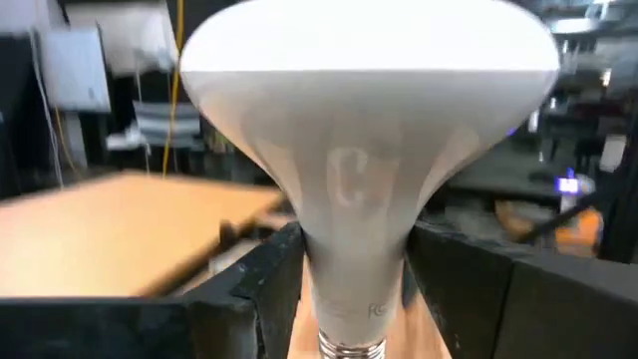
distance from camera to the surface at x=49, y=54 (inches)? Its depth is about 136.8 in.
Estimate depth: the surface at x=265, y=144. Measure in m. 0.075 m from the camera.
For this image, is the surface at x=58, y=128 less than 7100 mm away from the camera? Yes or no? Yes
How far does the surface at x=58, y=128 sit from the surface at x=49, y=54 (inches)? Straight line: 31.9 in.
